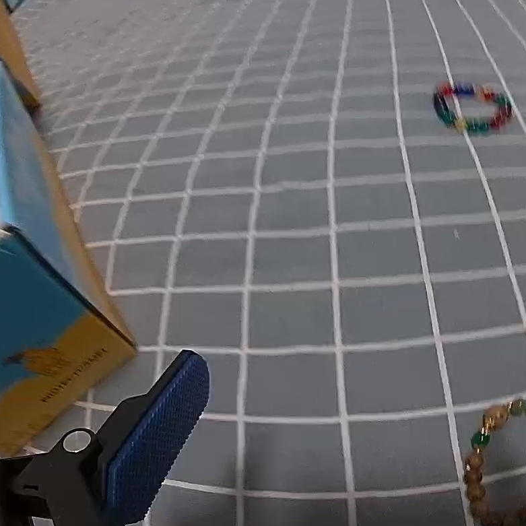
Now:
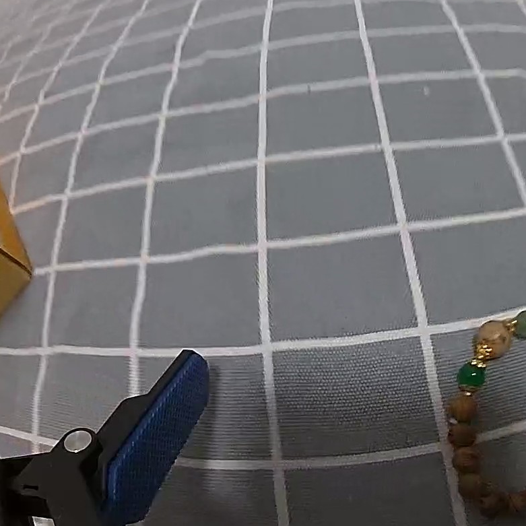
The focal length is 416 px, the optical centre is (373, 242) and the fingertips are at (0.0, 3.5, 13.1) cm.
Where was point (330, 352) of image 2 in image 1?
[386, 423]
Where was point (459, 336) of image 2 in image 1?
[473, 413]
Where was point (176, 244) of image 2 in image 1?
[271, 342]
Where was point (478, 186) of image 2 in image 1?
[490, 308]
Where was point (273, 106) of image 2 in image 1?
[342, 239]
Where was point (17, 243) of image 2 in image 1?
[120, 322]
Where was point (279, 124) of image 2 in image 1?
[347, 255]
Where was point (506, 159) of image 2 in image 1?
[512, 287]
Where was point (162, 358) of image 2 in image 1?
[263, 423]
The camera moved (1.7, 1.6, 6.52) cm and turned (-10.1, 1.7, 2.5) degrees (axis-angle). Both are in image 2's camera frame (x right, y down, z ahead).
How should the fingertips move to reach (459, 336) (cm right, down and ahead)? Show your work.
Match in image 1: (473, 413)
Lens distortion: too large to triangulate
Depth: about 12.7 cm
Right of the camera: about 2.7 cm
Down from the camera: about 3.0 cm
From the fingertips = (right, down, depth) - fingertips = (2.7, 3.0, 12.7) - (0.0, 3.5, 13.1) = (2.7, -0.5, -0.4) cm
Between the fingers? maybe
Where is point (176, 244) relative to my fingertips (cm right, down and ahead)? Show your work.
Match in image 1: (271, 342)
Lens distortion: too large to triangulate
Depth: about 14.3 cm
Right of the camera: about -7.3 cm
Down from the camera: about 0.1 cm
From the fingertips = (right, down, depth) - fingertips = (-7.3, 0.1, 14.3) - (0.0, 3.5, 13.1) = (-7.3, -3.4, 1.2) cm
Between the fingers? no
